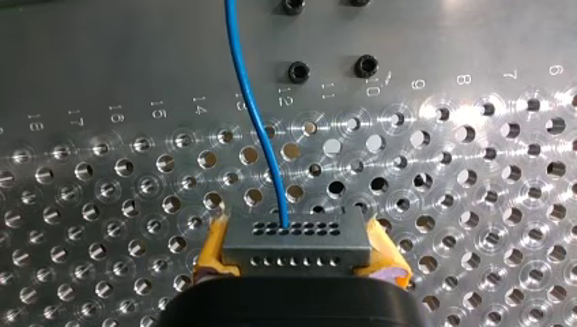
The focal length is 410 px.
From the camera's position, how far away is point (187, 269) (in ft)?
0.67

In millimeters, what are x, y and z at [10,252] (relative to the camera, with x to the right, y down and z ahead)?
(-141, 39, 206)

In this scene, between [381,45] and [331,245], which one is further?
[381,45]

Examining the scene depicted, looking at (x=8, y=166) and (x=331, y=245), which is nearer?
(x=331, y=245)

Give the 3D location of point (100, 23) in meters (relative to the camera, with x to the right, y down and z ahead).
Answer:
(-0.087, -0.069, 0.188)

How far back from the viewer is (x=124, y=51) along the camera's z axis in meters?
0.19

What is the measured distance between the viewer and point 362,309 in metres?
0.08

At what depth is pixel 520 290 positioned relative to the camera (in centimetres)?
19.8

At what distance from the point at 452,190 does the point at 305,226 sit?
0.10m

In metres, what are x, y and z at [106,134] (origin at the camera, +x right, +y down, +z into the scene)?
(-0.087, -0.019, 0.195)

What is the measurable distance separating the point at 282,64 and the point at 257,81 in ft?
0.04

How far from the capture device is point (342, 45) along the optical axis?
18.4 centimetres

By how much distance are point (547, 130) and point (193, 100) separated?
0.16 meters

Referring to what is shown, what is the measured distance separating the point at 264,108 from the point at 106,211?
93 mm

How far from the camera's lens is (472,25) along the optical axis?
181 mm

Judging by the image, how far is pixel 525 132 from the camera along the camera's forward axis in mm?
187

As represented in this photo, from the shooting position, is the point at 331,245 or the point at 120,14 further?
the point at 120,14

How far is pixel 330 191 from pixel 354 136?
0.03m

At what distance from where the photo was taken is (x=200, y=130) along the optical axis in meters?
0.19

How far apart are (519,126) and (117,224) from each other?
0.20m

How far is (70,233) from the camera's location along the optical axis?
0.20 meters
